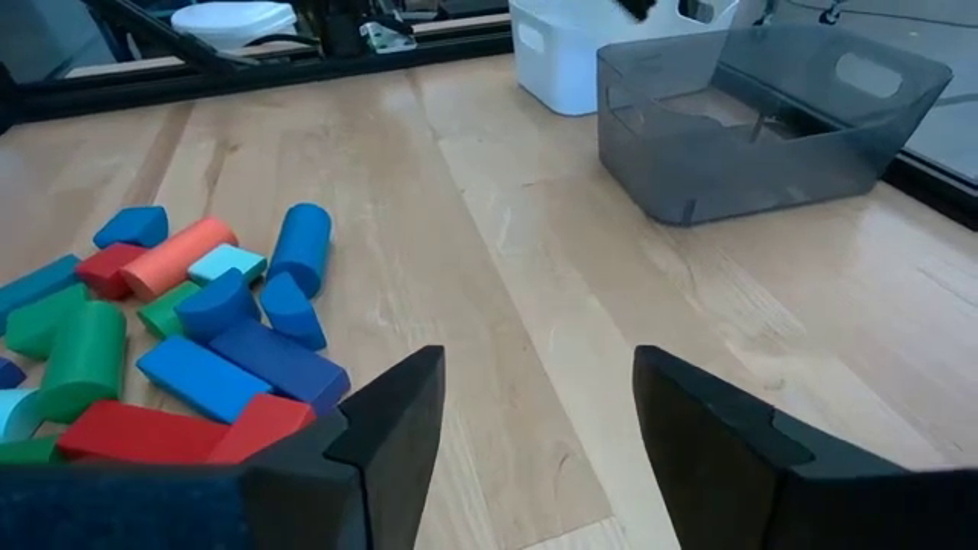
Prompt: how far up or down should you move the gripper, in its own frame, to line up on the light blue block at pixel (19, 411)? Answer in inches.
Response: 3.3 down

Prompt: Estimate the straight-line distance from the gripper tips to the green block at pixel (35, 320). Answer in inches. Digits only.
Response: 12.0

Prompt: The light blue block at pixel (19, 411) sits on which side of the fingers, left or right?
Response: left

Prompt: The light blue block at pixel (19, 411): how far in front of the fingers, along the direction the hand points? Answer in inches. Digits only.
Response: 3.7

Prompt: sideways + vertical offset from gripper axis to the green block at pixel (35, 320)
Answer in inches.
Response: 10.2 left, 2.4 down

